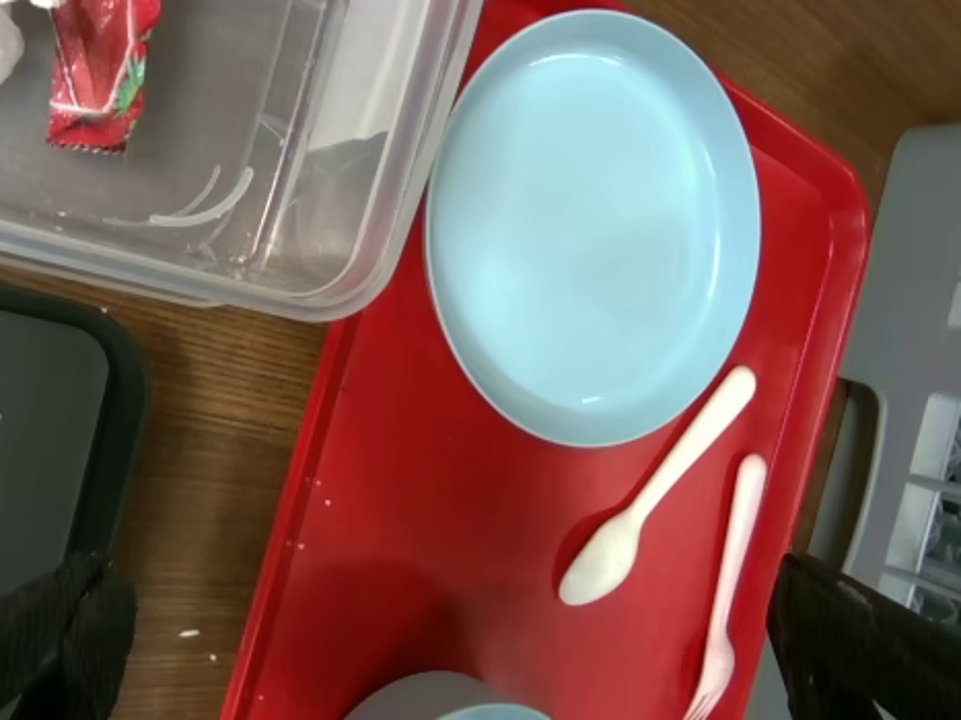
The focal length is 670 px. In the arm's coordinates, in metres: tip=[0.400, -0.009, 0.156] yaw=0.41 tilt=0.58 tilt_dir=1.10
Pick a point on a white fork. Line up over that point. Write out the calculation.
White fork: pixel (719, 659)
Going straight down, the gripper lands at: (240, 402)
Gap right in the picture ≈ 0.252 m
Gap up in the picture ≈ -0.162 m
Picture right, in the arm's axes = (cos(yaw), sin(yaw)) = (cos(0.41), sin(0.41)) = (0.917, 0.399)
Picture up, in the arm's axes = (-sin(yaw), cos(yaw)) = (-0.399, 0.917)
Move = gap right × picture right + gap up × picture up = 0.252 × (0.917, 0.399) + (-0.162) × (-0.399, 0.917) = (0.296, -0.048) m
New position = tip + move = (0.400, -0.009) + (0.296, -0.048) = (0.696, -0.057) m
Distance to move = √(0.296² + (-0.048)²) = 0.300 m
Lined up before moving (within 0.02 m)? 0.300 ≥ 0.02, so no
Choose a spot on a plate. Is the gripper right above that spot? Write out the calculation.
Plate: pixel (595, 208)
Going straight down, the gripper lands at: (240, 402)
Gap right in the picture ≈ 0.157 m
Gap up in the picture ≈ 0.080 m
Picture right, in the arm's axes = (cos(yaw), sin(yaw)) = (cos(0.41), sin(0.41)) = (0.917, 0.399)
Picture up, in the arm's axes = (-sin(yaw), cos(yaw)) = (-0.399, 0.917)
Move = gap right × picture right + gap up × picture up = 0.157 × (0.917, 0.399) + 0.080 × (-0.399, 0.917) = (0.112, 0.136) m
New position = tip + move = (0.400, -0.009) + (0.112, 0.136) = (0.512, 0.127) m
Distance to move = √(0.112² + 0.136²) = 0.176 m
Lined up (within 0.02 m)? 0.176 ≥ 0.02, so no
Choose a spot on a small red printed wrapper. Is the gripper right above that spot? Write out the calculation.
Small red printed wrapper: pixel (105, 19)
Going straight down, the gripper lands at: (240, 402)
Gap right in the picture ≈ -0.040 m
Gap up in the picture ≈ 0.121 m
Picture right, in the arm's axes = (cos(yaw), sin(yaw)) = (cos(0.41), sin(0.41)) = (0.917, 0.399)
Picture up, in the arm's axes = (-sin(yaw), cos(yaw)) = (-0.399, 0.917)
Move = gap right × picture right + gap up × picture up = -0.040 × (0.917, 0.399) + 0.121 × (-0.399, 0.917) = (-0.085, 0.095) m
New position = tip + move = (0.400, -0.009) + (-0.085, 0.095) = (0.315, 0.086) m
Distance to move = √((-0.085)² + 0.095²) = 0.127 m
Lined up (within 0.02 m)? 0.127 ≥ 0.02, so no
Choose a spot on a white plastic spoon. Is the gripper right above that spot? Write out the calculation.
White plastic spoon: pixel (603, 564)
Going straight down, the gripper lands at: (240, 402)
Gap right in the picture ≈ 0.166 m
Gap up in the picture ≈ -0.090 m
Picture right, in the arm's axes = (cos(yaw), sin(yaw)) = (cos(0.41), sin(0.41)) = (0.917, 0.399)
Picture up, in the arm's axes = (-sin(yaw), cos(yaw)) = (-0.399, 0.917)
Move = gap right × picture right + gap up × picture up = 0.166 × (0.917, 0.399) + (-0.090) × (-0.399, 0.917) = (0.188, -0.016) m
New position = tip + move = (0.400, -0.009) + (0.188, -0.016) = (0.588, -0.025) m
Distance to move = √(0.188² + (-0.016)²) = 0.189 m
Lined up (within 0.02 m)? 0.189 ≥ 0.02, so no
